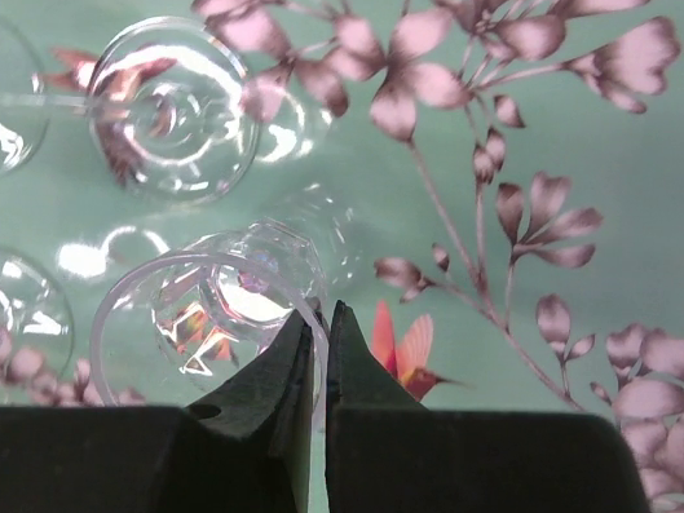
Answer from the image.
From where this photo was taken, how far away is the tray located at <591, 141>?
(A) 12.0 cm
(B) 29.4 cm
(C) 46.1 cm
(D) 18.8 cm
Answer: D
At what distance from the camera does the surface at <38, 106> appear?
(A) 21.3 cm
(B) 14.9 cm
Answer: A
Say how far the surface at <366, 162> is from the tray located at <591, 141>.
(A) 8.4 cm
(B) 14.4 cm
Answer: A
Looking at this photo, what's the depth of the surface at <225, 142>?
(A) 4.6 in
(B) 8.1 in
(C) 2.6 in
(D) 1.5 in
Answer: B
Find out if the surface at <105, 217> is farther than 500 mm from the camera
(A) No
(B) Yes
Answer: A
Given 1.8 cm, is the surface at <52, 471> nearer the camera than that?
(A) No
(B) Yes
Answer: A
